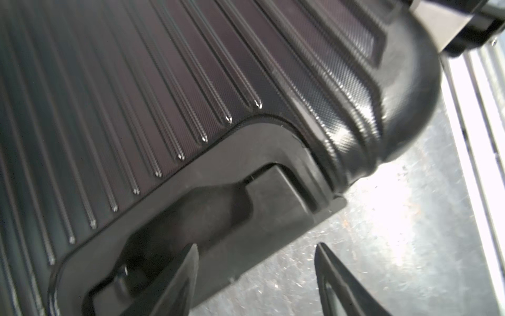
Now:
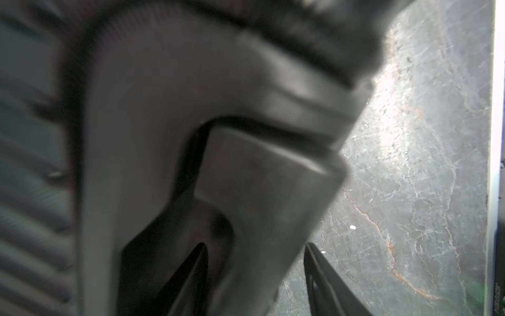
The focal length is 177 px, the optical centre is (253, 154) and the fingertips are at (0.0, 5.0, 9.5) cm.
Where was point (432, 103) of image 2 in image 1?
[427, 203]
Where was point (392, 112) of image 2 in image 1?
[396, 204]
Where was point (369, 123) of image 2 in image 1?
[378, 210]
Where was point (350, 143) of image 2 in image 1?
[362, 225]
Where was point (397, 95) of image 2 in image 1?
[399, 192]
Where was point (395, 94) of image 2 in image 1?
[397, 191]
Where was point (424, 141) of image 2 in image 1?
[427, 234]
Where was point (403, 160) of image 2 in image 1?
[411, 250]
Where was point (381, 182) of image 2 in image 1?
[394, 269]
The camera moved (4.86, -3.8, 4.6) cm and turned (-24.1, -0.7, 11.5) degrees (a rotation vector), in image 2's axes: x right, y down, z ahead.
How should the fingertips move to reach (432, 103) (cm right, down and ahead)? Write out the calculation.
Same point in image 1: (427, 203)
Lens distortion: small, but non-square pixels can throw off triangulation
Depth ≈ 20.3 cm
Right of the camera ≈ 20.6 cm
Down from the camera ≈ -5.5 cm
Offset = (right, down, depth) − fingertips = (20.6, -5.5, 20.3) − (0.0, 5.0, 9.5) = (20.6, -10.5, 10.8) cm
Would closing now pinch that exact spot? no
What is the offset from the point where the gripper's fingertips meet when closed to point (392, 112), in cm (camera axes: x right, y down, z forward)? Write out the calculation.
Same point in image 1: (396, 204)
Lens distortion: small, but non-square pixels can throw off triangulation
Depth ≈ 21.3 cm
Right of the camera ≈ 16.7 cm
Down from the camera ≈ -4.8 cm
Offset = (right, down, depth) − fingertips = (16.7, -4.8, 21.3) − (0.0, 5.0, 9.5) = (16.7, -9.8, 11.8) cm
Would closing now pinch that exact spot? no
